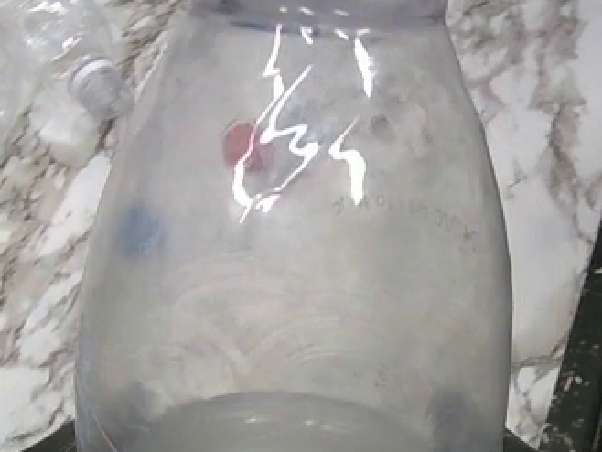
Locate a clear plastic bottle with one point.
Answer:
(290, 332)

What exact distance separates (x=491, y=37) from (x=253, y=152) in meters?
0.52

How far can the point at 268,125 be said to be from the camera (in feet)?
0.25

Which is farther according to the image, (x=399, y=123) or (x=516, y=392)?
(x=516, y=392)

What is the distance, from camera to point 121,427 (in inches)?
3.28

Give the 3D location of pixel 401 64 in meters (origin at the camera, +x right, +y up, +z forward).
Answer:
(0.011, 0.017, 0.079)

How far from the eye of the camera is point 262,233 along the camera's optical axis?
7.7cm

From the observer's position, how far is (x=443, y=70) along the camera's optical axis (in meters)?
0.08

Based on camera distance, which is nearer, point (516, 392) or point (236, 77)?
point (236, 77)

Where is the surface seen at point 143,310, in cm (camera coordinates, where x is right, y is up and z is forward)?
(-1.8, -1.0, 8.1)

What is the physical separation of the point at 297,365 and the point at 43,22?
1.337 feet

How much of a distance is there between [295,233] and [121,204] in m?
0.02

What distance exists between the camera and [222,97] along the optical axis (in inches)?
3.11

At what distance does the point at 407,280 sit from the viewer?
7.9 cm

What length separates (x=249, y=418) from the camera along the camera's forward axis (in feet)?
0.25

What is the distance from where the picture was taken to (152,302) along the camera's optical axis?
80mm

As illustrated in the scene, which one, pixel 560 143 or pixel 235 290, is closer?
pixel 235 290

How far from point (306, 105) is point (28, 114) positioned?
1.357 ft
